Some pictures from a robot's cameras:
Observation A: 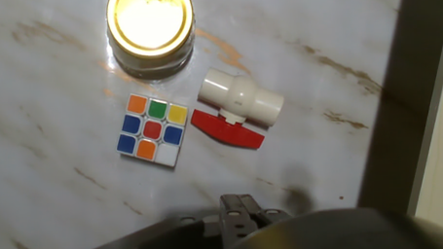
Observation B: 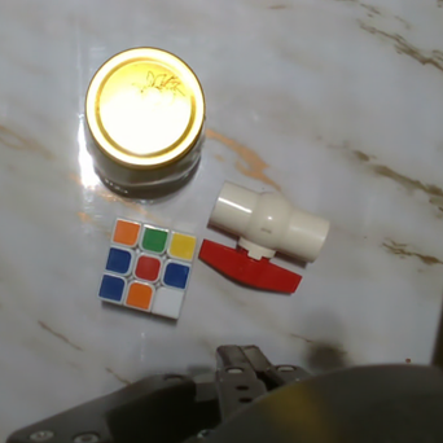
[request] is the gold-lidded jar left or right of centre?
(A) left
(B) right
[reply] A
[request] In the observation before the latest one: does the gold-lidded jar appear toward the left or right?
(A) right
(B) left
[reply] B
